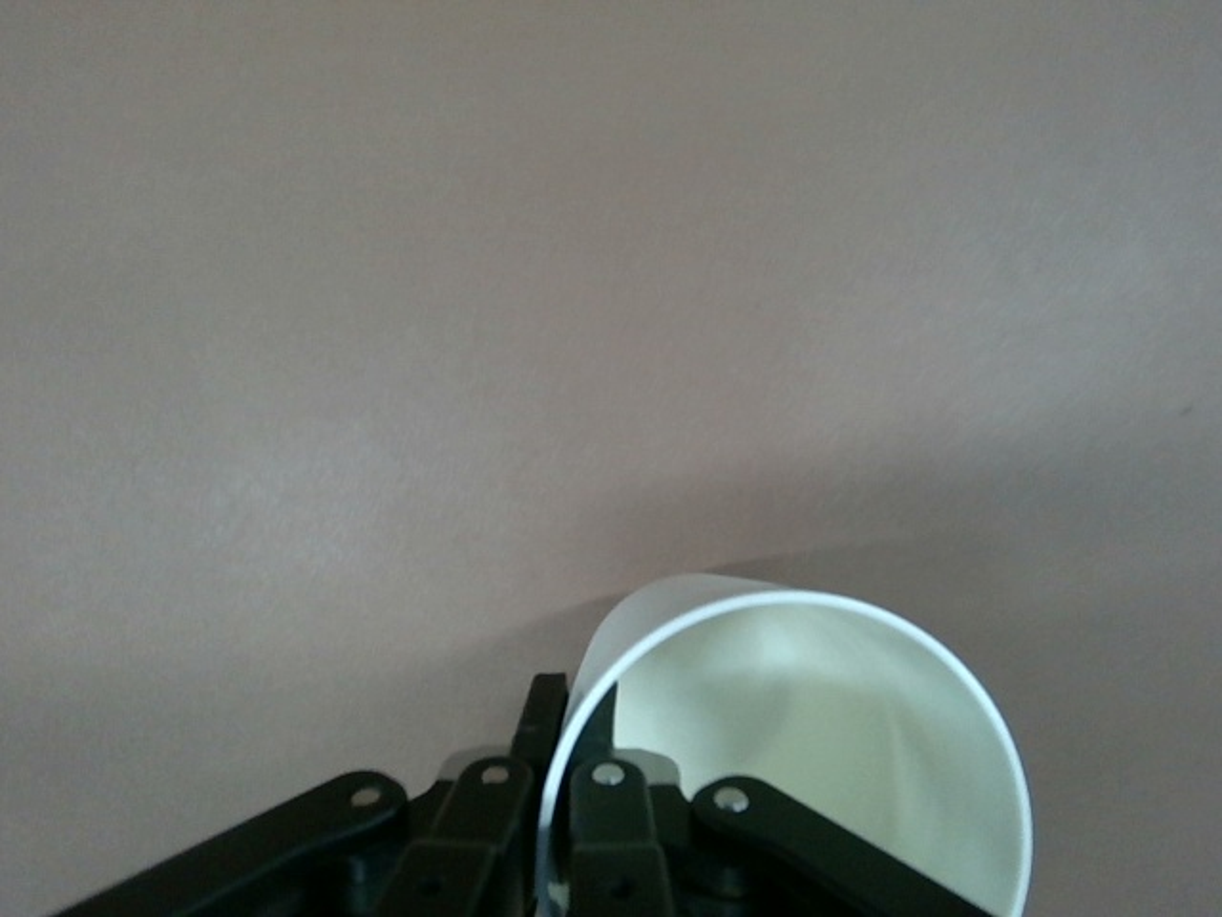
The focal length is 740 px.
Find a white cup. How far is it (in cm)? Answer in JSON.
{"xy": [808, 692], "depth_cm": 18.9}
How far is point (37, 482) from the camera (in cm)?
21.7
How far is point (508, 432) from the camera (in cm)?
21.8
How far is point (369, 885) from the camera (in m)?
0.11
